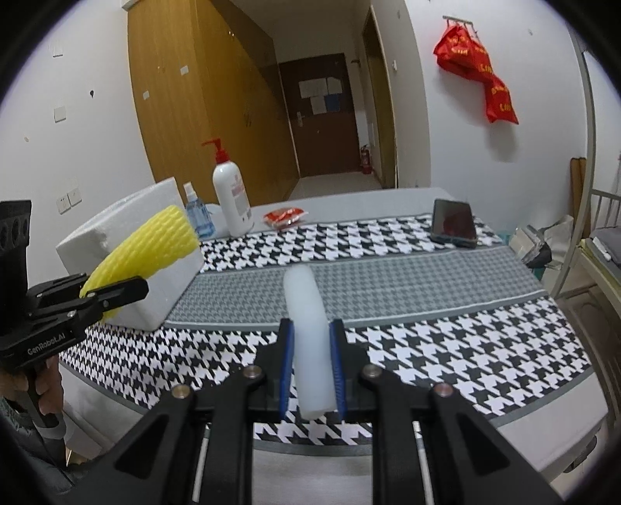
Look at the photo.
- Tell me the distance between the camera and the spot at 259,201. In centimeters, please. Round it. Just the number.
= 204
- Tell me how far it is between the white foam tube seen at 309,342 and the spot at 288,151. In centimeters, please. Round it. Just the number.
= 352
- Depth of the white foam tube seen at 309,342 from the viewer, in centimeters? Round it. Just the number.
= 12
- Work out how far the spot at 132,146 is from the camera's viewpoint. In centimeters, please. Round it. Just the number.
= 115
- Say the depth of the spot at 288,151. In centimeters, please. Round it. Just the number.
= 319
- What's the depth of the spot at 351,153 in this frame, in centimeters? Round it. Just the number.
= 352
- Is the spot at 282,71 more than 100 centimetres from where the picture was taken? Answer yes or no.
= yes
